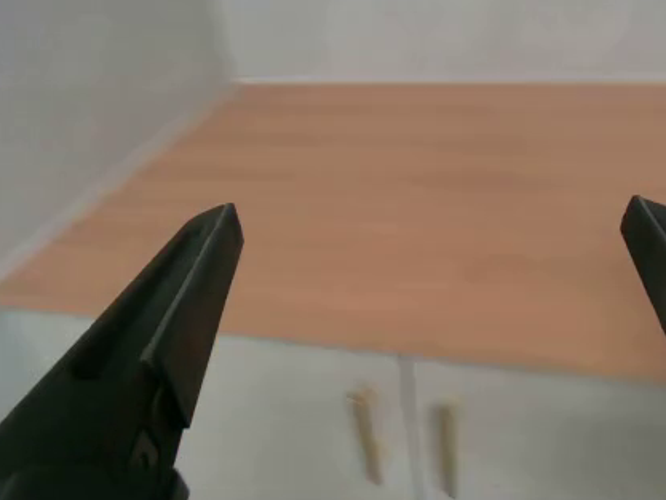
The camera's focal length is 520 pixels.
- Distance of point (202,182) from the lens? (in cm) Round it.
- Around 71 centimetres.
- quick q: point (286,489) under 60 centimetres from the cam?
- no
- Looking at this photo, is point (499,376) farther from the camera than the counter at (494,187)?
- no
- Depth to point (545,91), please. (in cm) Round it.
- About 81 centimetres from the camera.
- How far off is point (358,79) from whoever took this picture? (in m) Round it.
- Depth: 0.95 metres.
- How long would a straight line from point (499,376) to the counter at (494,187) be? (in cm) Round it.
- Approximately 25 centimetres.
